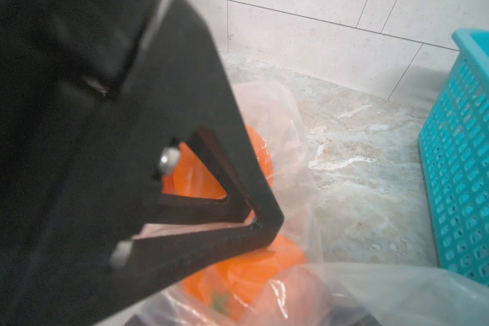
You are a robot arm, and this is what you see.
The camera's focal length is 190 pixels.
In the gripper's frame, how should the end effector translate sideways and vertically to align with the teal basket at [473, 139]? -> 18.5 cm to the right and 4.1 cm up
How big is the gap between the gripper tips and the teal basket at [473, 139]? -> 21.1 cm
